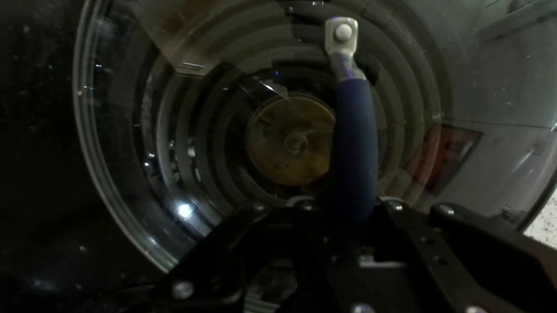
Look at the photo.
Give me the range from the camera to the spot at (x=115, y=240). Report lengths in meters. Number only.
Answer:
0.237
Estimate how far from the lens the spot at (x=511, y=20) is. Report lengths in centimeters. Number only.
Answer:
19.0
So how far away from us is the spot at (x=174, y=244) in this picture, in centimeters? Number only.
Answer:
23.2
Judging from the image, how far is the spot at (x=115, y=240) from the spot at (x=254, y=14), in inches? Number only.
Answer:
7.4
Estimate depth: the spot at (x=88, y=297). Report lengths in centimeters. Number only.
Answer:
25.4
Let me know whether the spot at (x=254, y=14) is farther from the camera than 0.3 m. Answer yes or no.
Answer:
no
